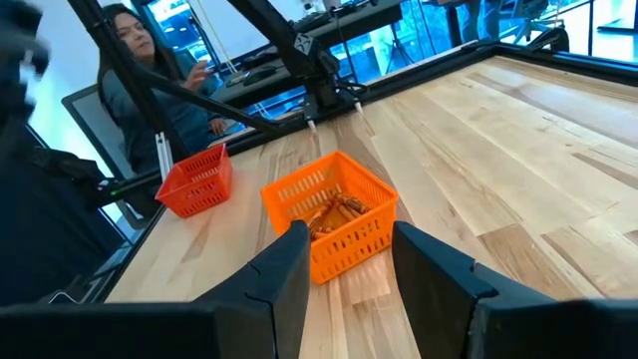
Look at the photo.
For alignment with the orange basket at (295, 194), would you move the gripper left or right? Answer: Left
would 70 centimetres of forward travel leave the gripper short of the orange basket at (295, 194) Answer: No
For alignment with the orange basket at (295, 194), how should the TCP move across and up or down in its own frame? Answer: Left 4.8 centimetres, down 10.6 centimetres
